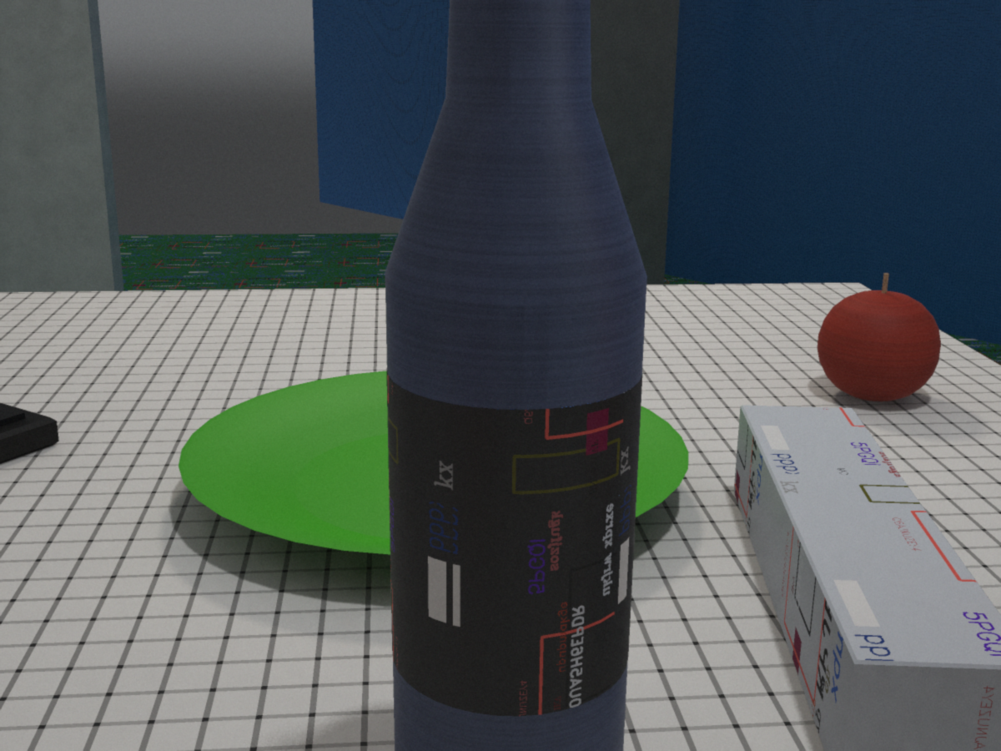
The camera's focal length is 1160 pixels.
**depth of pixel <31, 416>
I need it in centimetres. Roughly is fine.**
53 centimetres

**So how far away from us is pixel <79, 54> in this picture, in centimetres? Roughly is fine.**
285 centimetres

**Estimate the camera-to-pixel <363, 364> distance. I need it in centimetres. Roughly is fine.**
66 centimetres

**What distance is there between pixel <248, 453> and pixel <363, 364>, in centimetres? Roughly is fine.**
17 centimetres

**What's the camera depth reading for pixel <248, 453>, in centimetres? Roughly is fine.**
50 centimetres

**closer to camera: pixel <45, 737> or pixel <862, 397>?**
pixel <45, 737>

